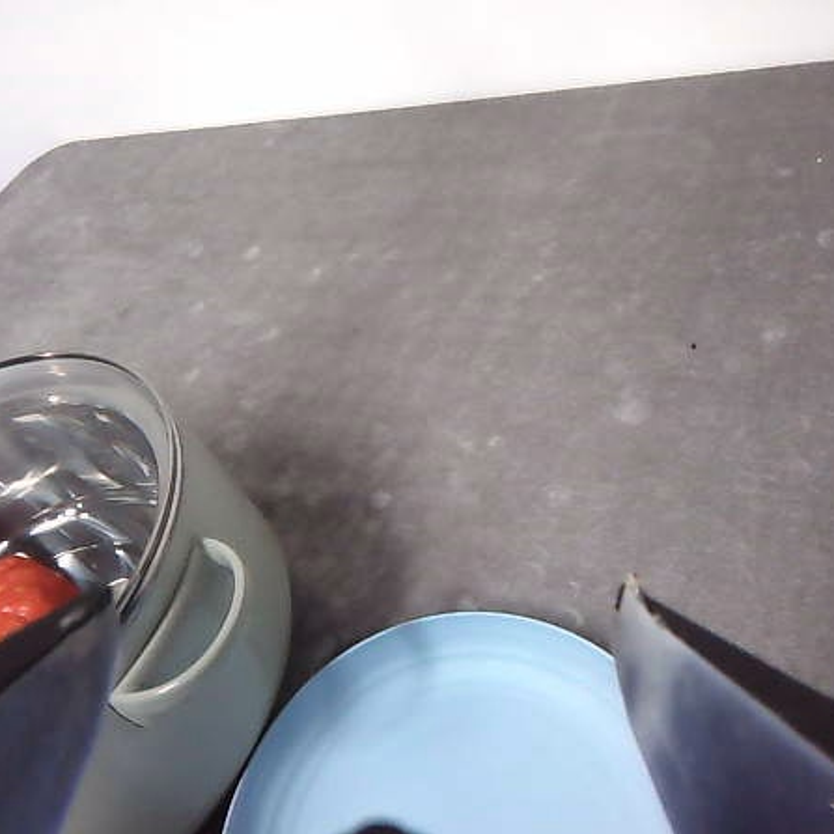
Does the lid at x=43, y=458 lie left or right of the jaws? left
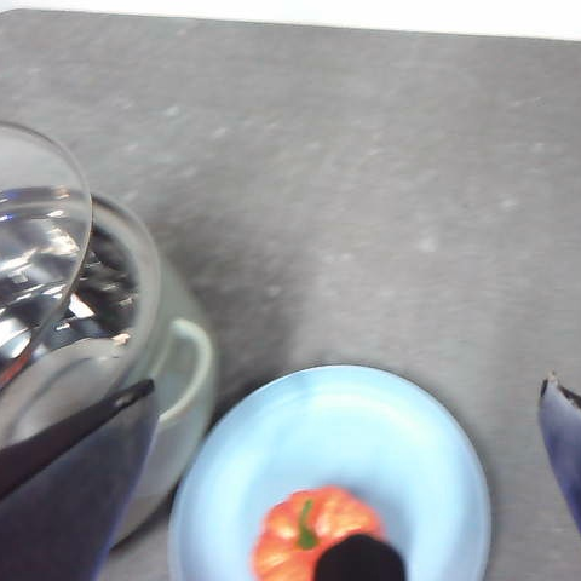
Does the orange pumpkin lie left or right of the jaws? left
